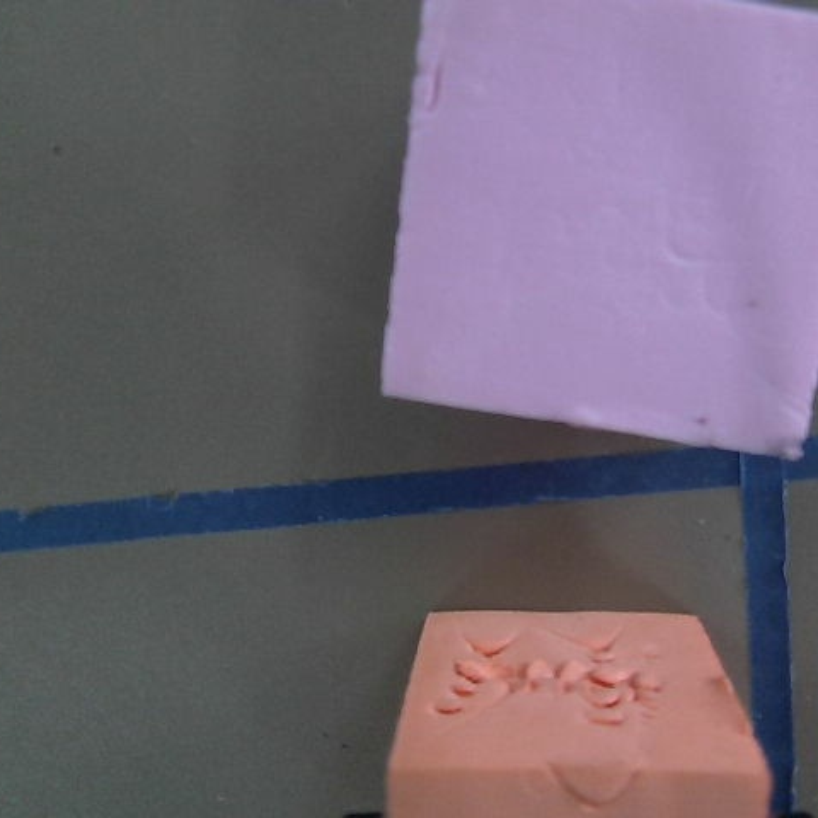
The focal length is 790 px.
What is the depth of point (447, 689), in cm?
13.7
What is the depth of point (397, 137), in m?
0.162
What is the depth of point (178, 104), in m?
0.161
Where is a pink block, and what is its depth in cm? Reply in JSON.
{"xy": [631, 224], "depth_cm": 10.8}
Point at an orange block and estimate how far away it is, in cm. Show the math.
Pixel: (580, 718)
Edges: (401, 714), (747, 714)
Size in pixels = 747 − 401 = 346 px
Actual size ≈ 5.7 cm
Depth = focal length × actual size / size in pixels = 790 × 5.7 / 346 = 13.0 cm
